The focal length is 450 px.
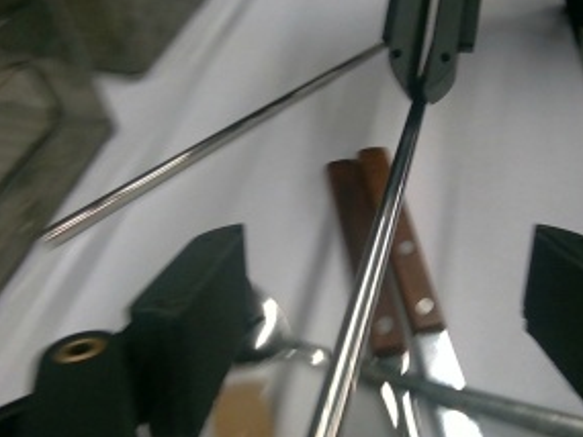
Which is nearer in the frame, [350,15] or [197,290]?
[197,290]

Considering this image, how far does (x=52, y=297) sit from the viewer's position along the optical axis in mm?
191

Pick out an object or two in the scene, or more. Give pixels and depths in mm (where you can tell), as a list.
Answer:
- rod [365,286]
- wooden-handled knife [406,266]: 180 mm

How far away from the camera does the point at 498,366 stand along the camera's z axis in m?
0.163

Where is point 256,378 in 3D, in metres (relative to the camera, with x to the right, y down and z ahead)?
(-0.012, 0.059, 0.166)

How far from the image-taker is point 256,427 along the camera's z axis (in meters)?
0.142

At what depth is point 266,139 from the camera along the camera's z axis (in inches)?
9.52

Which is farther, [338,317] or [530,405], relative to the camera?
[338,317]

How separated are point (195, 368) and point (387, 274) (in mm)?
121

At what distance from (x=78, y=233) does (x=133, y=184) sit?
3.3 cm

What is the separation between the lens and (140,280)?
0.194m

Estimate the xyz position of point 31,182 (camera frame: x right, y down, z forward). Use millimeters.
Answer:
(-106, -15, 197)

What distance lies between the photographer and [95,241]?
206mm

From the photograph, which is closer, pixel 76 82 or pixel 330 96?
pixel 76 82

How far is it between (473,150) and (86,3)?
0.213 m

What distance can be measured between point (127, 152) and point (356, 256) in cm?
13.3

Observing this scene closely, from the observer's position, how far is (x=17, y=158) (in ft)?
0.620

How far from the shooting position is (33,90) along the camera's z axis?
19.1cm
